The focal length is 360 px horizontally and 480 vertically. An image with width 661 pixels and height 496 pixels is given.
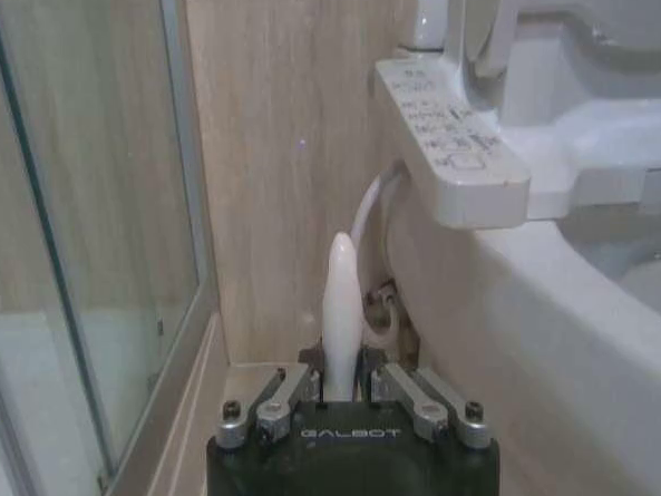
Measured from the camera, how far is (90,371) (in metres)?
0.420

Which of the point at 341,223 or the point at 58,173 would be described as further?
the point at 341,223

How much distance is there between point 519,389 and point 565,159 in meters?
0.181

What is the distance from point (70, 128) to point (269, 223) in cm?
40.4

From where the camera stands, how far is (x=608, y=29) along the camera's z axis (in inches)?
13.81

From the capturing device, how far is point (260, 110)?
0.707 meters

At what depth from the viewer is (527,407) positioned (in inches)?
11.54

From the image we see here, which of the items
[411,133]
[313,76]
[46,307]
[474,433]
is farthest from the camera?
[313,76]

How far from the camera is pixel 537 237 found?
31.6 cm

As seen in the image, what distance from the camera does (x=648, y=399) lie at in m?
0.210

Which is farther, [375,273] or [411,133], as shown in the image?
[375,273]

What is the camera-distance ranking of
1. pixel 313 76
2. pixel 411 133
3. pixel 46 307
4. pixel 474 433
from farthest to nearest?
pixel 313 76 > pixel 46 307 > pixel 411 133 > pixel 474 433

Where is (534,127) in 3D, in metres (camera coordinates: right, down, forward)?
(0.214, -0.095, 0.379)

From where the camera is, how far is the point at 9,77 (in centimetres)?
32.8

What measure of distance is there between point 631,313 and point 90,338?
1.716ft

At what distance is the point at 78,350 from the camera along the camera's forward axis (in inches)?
16.50

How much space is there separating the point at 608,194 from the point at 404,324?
40.3 cm

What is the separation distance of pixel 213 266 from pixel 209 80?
290mm

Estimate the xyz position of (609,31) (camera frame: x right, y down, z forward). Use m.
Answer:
(0.272, -0.159, 0.353)

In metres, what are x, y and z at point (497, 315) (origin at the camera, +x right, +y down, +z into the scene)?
(0.146, 0.045, 0.317)

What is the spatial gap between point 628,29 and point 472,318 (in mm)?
261

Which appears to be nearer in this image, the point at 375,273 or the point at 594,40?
the point at 594,40

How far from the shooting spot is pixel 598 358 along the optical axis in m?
0.236
